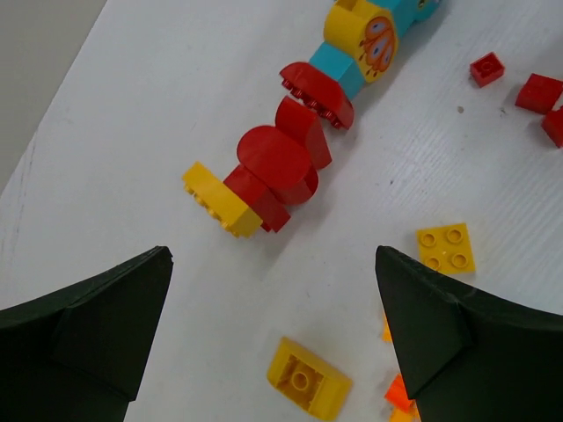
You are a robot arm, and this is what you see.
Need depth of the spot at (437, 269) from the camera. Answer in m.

It's 0.220 m away.

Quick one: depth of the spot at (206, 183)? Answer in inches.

Roughly 10.1 in.

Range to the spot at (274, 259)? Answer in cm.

About 29.7 cm.

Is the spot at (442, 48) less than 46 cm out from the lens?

Yes.

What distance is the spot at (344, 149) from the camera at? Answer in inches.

Depth: 11.2 in.

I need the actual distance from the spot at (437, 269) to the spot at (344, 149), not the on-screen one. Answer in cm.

Straight line: 12.0 cm.

